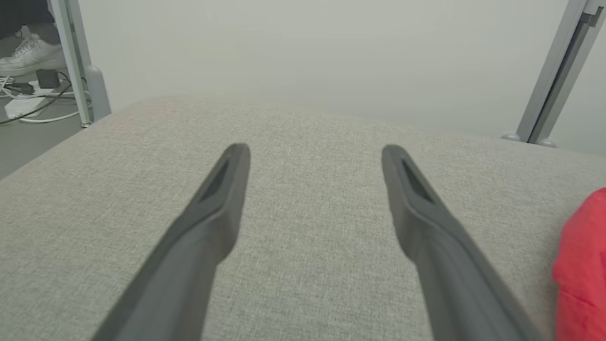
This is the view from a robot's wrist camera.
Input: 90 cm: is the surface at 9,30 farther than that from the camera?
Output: yes
